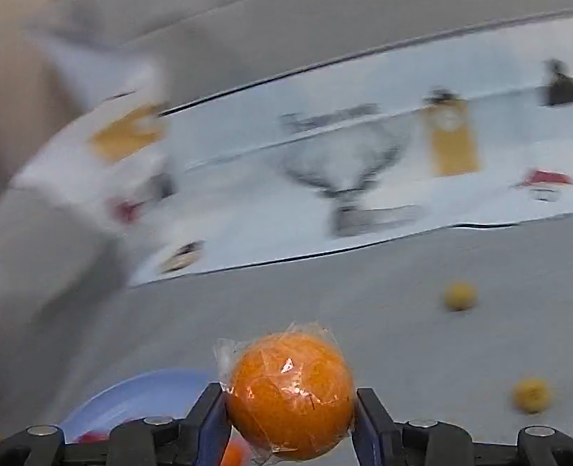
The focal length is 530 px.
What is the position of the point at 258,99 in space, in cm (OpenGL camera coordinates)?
(-3.9, 18.8, -73.1)

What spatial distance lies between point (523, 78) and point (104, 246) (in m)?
0.581

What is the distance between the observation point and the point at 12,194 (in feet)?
1.993

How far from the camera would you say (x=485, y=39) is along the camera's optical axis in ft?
2.075

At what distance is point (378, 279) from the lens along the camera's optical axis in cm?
54.9

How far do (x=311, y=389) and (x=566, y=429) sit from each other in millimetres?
291

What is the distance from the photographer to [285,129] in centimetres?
73.8

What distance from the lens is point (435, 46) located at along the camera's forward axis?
654mm

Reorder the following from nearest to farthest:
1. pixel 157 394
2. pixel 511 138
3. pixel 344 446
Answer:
pixel 344 446 → pixel 157 394 → pixel 511 138

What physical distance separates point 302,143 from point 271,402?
2.099 ft

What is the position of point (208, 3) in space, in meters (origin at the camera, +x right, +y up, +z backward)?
(-0.111, 0.329, -0.706)

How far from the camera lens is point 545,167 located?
62.4cm

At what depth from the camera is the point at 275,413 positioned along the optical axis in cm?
12.1

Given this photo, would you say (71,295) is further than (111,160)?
No

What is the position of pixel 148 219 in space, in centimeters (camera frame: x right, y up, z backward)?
(-20.2, 2.1, -76.0)

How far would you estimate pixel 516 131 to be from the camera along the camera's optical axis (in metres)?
0.657

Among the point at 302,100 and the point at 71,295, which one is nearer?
the point at 71,295

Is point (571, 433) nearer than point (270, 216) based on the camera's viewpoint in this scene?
Yes

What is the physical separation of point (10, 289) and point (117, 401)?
0.163 m

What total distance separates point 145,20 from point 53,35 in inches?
6.69

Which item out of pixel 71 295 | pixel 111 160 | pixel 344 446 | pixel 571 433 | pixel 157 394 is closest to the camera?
pixel 571 433

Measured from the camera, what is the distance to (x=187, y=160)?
30.78 inches

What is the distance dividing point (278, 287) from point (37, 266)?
0.271m
